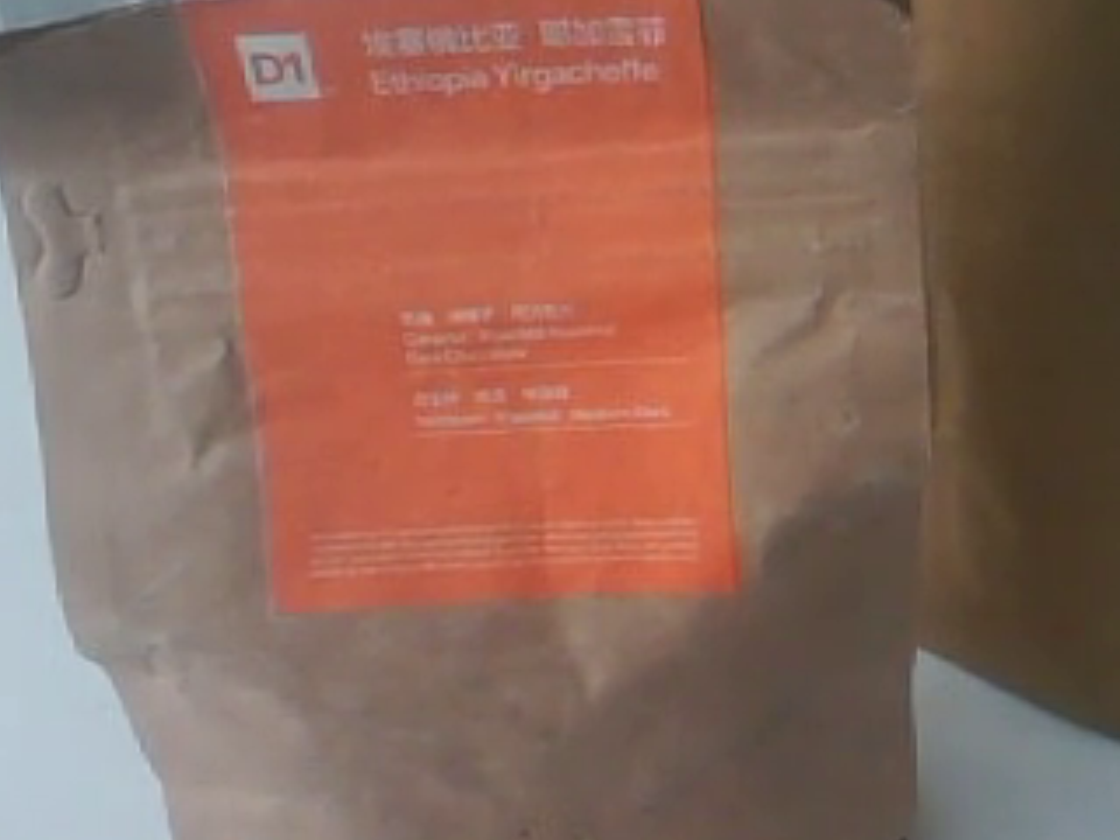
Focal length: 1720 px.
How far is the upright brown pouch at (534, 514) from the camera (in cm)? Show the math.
Physical size: about 12.1 cm
Edges: (55, 552), (920, 484)
Size in pixels = sqrt((920 - 55)^2 + (552 - 484)^2) = 868 px
Distance = focal length * physical size / size in pixels = 1720 * 12.1 / 868 = 24.0 cm
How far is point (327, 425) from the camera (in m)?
0.24
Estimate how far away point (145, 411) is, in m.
0.24
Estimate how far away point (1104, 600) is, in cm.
33.0
